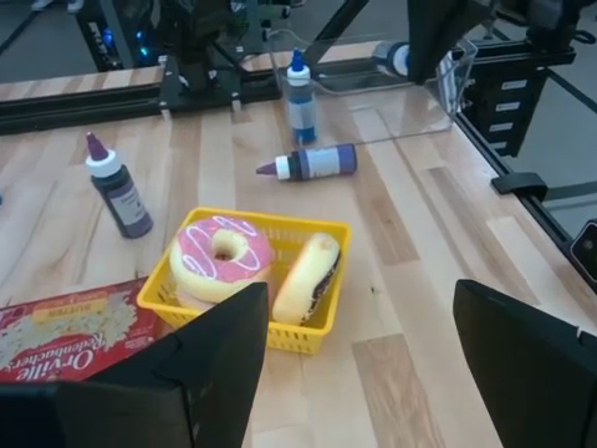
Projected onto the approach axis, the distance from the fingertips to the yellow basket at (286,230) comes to 25.1 centimetres.
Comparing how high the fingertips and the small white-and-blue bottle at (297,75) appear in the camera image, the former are lower.
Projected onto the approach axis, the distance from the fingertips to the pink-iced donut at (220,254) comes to 22.2 centimetres.
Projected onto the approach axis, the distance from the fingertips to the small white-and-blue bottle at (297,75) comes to 42.3 centimetres.
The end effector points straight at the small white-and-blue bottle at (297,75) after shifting 5.0 centimetres to the left and 6.3 centimetres up.
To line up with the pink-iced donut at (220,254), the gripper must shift left.
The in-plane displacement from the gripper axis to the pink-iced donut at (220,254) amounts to 10.5 centimetres to the left and 8.5 centimetres down.
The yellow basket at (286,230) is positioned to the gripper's left.
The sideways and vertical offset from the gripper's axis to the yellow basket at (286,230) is 5.1 centimetres to the left and 7.3 centimetres down.
